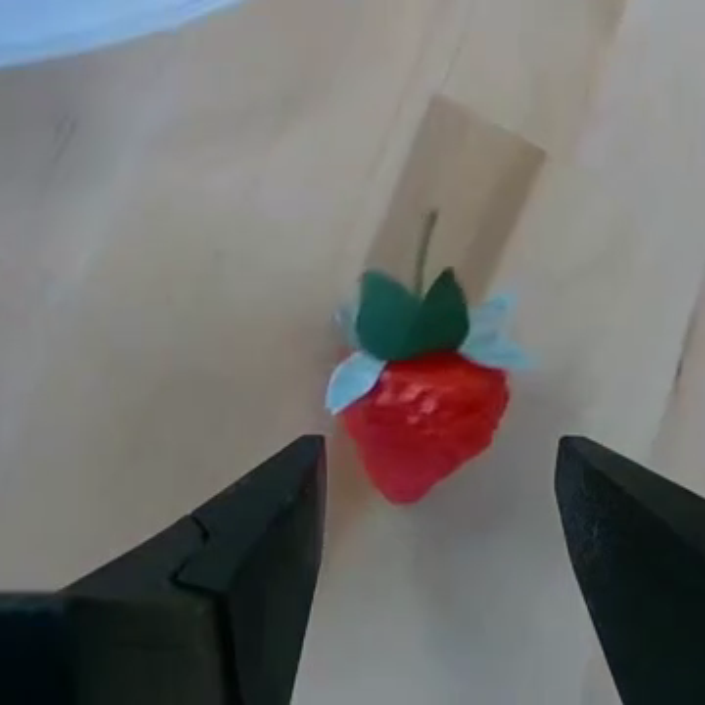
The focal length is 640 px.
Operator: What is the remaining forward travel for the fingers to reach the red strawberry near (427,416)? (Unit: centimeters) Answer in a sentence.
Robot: Counting only the direction the gripper points, the red strawberry near (427,416) is ahead of the jaw tips by 1.0 centimeters.
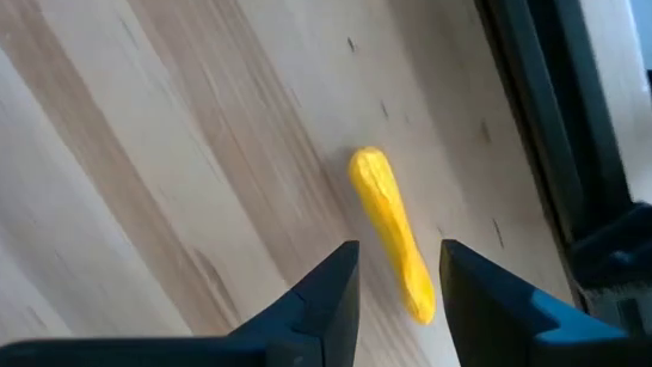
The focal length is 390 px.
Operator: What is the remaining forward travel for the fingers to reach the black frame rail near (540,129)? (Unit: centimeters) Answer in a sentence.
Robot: Counting only the direction the gripper points, the black frame rail near (540,129) is ahead of the jaw tips by 1.8 centimeters.
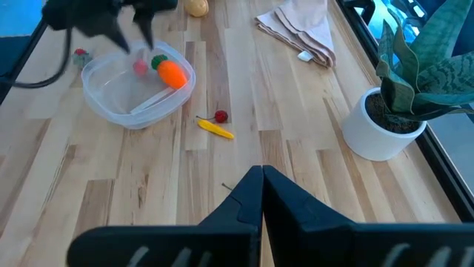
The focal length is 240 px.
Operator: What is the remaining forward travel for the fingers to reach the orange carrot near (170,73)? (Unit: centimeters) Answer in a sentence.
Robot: Counting only the direction the gripper points, the orange carrot near (170,73) is ahead of the jaw tips by 32.7 centimeters.
